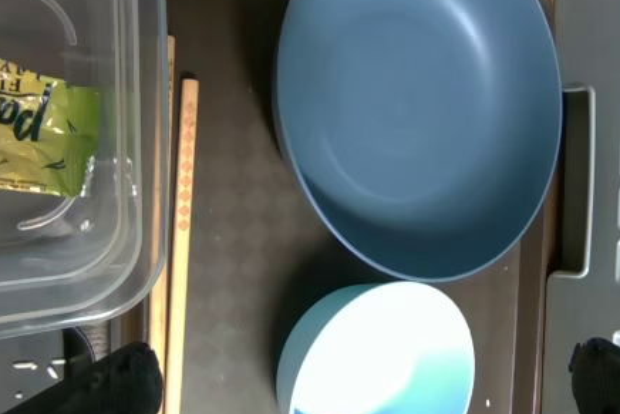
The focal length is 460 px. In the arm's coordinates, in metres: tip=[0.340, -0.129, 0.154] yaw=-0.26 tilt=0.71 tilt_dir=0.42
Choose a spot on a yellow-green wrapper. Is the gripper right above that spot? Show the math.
Yellow-green wrapper: at (0, 123)
Spot straight below the gripper: (184, 261)
Gap right in the image ~ -0.069 m
Gap up in the image ~ 0.057 m
Image right, in the arm's axes = (cos(yaw), sin(yaw)) = (cos(-0.26), sin(-0.26)) = (0.966, -0.257)
Image up, in the arm's axes = (-sin(yaw), cos(yaw)) = (0.257, 0.966)
Move = gap right * image right + gap up * image up = -0.069 * (0.966, -0.257) + 0.057 * (0.257, 0.966) = (-0.052, 0.073) m
Goal = tip + move = (0.340, -0.129) + (-0.052, 0.073) = (0.288, -0.056) m
Length of the move = sqrt((-0.052)**2 + 0.073**2) = 0.090 m
Lined up (within 0.02 m)? 0.090 >= 0.02, so no
